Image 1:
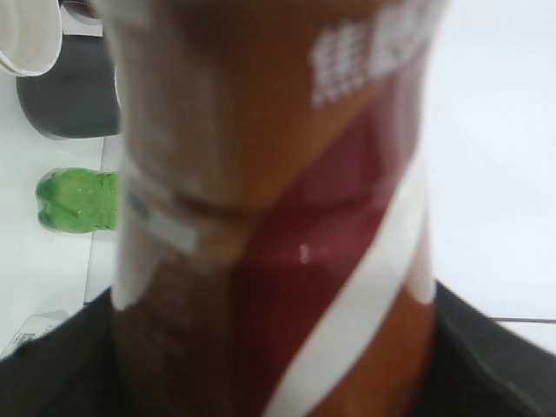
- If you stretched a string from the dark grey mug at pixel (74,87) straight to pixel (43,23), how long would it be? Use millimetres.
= 85
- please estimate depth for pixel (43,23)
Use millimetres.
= 261
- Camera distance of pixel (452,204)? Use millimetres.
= 532
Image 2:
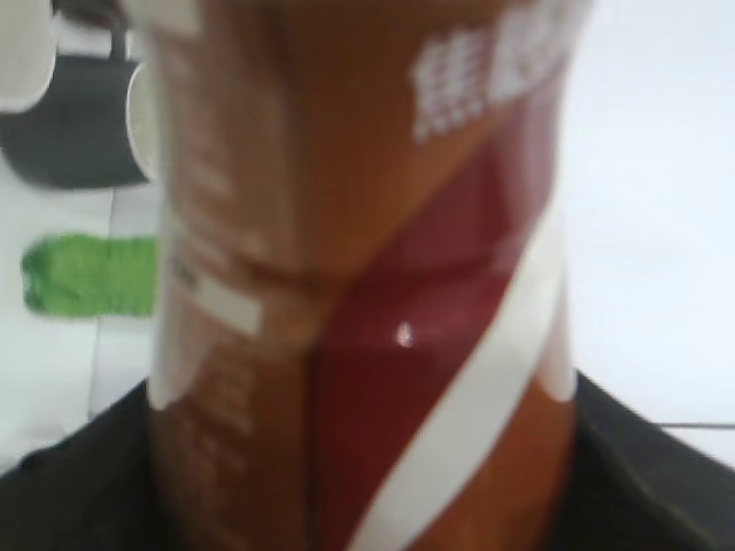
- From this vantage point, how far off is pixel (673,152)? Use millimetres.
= 532
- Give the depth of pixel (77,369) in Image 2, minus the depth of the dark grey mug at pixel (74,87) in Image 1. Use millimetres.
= 75
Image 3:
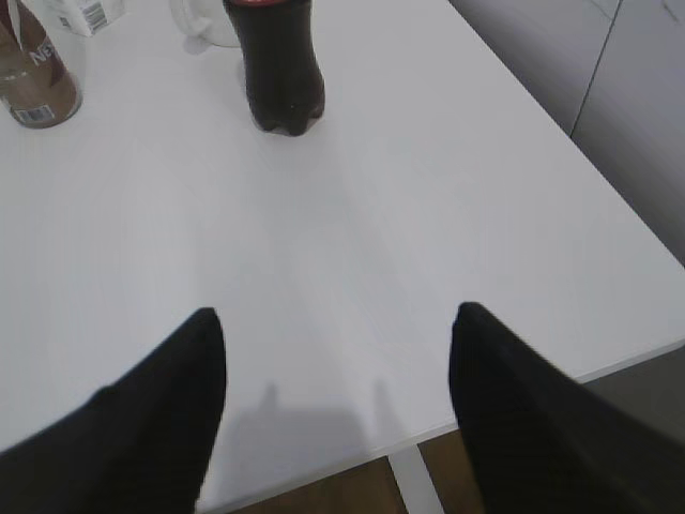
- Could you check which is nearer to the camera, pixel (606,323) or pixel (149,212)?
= pixel (606,323)
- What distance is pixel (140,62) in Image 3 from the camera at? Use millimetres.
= 485
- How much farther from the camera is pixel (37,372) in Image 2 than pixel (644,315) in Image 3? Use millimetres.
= 65
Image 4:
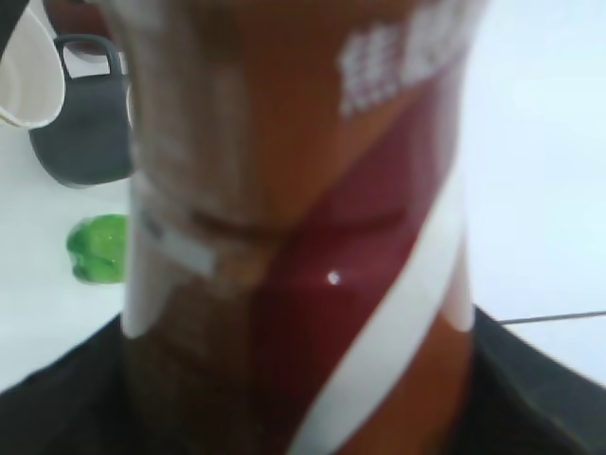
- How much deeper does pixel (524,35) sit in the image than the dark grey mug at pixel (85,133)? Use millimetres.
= 150
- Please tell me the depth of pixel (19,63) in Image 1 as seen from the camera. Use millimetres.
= 231
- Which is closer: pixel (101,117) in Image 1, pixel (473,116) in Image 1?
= pixel (101,117) in Image 1
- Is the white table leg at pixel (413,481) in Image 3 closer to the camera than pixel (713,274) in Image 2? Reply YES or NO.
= YES
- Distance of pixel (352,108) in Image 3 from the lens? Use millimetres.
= 437
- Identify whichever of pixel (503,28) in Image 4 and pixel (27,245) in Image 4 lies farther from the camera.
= pixel (503,28) in Image 4
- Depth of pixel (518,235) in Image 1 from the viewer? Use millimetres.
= 527
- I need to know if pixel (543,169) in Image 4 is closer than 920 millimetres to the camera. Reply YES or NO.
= YES
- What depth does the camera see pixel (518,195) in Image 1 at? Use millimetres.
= 523
